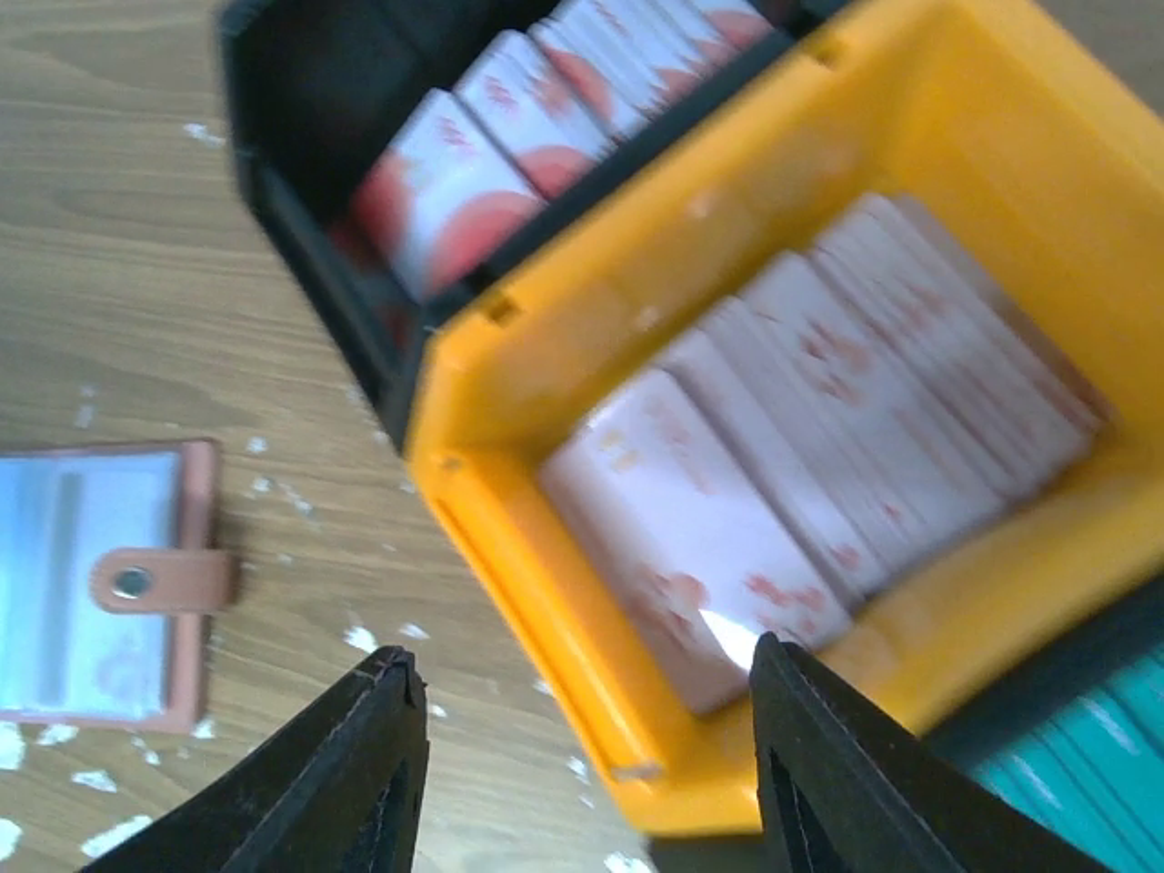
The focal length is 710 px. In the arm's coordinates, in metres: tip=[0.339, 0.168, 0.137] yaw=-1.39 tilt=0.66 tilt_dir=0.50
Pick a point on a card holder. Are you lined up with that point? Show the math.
Card holder: at (115, 581)
Spot straight below the gripper: (683, 618)
Offset right in the image: about -0.180 m
Offset up in the image: about 0.012 m
Image right, in the arm's axes = (cos(yaw), sin(yaw)) = (cos(-1.39), sin(-1.39)) = (0.180, -0.984)
Image up, in the arm's axes = (-sin(yaw), cos(yaw)) = (0.984, 0.180)
Move = offset right * image right + offset up * image up = -0.180 * (0.180, -0.984) + 0.012 * (0.984, 0.180) = (-0.021, 0.179) m
New position = tip + move = (0.339, 0.168) + (-0.021, 0.179) = (0.318, 0.347) m
Distance to move = sqrt((-0.021)^2 + 0.179^2) = 0.180 m
Lined up (within 0.02 m)? 0.180 >= 0.02, so no
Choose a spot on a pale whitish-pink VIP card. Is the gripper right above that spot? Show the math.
Pale whitish-pink VIP card: at (693, 359)
Spot straight below the gripper: (683, 618)
Offset right in the image: about 0.006 m
Offset up in the image: about 0.073 m
Image right, in the arm's axes = (cos(yaw), sin(yaw)) = (cos(-1.39), sin(-1.39)) = (0.180, -0.984)
Image up, in the arm's axes = (-sin(yaw), cos(yaw)) = (0.984, 0.180)
Move = offset right * image right + offset up * image up = 0.006 * (0.180, -0.984) + 0.073 * (0.984, 0.180) = (0.073, 0.007) m
New position = tip + move = (0.339, 0.168) + (0.073, 0.007) = (0.412, 0.175) m
Distance to move = sqrt(0.073^2 + 0.007^2) = 0.073 m
Lined up (within 0.02 m)? 0.073 >= 0.02, so no
